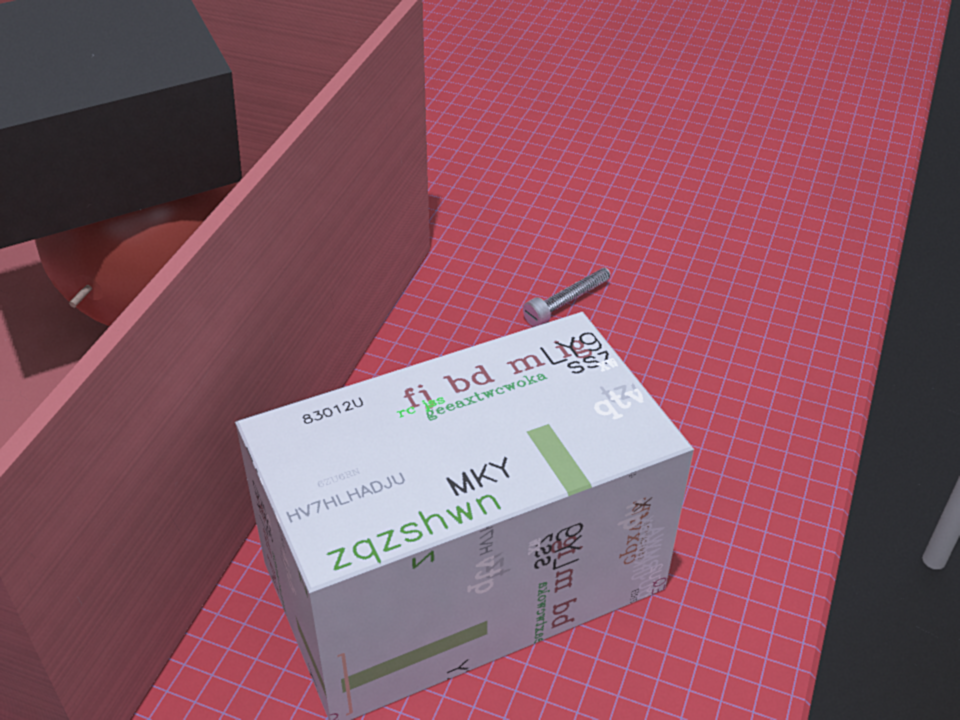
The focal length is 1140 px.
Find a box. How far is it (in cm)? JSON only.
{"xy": [463, 509], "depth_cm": 31.1}
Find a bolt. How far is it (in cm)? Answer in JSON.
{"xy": [543, 308], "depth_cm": 46.4}
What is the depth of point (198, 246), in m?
0.312
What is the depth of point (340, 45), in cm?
44.3
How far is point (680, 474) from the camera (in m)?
0.334
